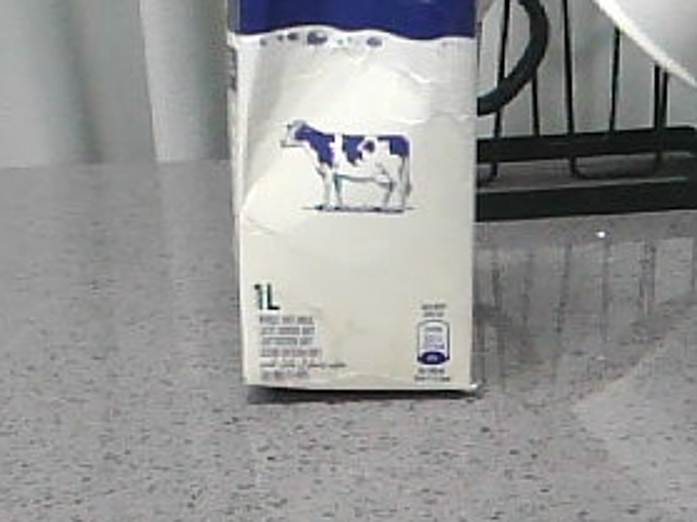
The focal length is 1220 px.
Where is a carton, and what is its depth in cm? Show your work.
Location: (353, 53)
Opposite edges: (231, 143), (473, 143)
Size in pixels = 473 - 231 = 242 px
True size ~ 7.2 cm
Distance from the camera = focal length * true size / size in pixels = 1220 * 7.2 / 242 = 36.3 cm
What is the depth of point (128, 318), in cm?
48.4
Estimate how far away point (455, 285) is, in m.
0.377
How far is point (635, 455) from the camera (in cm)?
35.2
